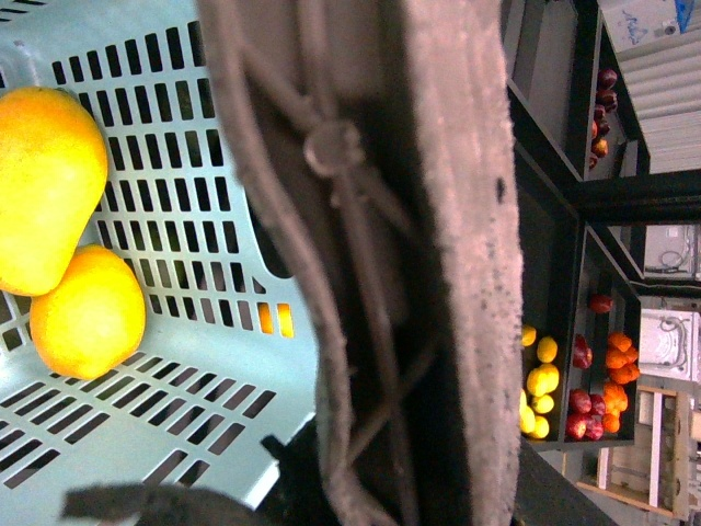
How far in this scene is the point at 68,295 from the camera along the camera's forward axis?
0.810ft

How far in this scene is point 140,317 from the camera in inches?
11.10

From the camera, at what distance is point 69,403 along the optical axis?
258 millimetres

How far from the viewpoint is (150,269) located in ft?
0.957

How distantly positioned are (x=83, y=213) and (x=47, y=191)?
24mm

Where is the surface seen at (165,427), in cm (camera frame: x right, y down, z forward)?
(-10.0, 8.7, 23.8)

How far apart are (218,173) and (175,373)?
0.434 ft

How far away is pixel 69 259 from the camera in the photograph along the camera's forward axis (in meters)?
0.246

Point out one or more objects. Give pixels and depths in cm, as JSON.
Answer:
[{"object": "mango", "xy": [44, 187], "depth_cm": 21.9}, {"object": "rounder lemon", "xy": [88, 313], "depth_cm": 25.1}]

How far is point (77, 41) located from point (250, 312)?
0.604 feet

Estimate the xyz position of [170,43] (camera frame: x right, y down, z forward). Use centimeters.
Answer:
(-9.5, -11.9, 23.0)

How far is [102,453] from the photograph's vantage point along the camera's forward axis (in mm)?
223

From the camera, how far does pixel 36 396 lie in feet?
0.857

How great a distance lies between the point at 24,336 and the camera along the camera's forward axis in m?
0.269

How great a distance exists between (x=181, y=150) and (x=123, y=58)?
57mm
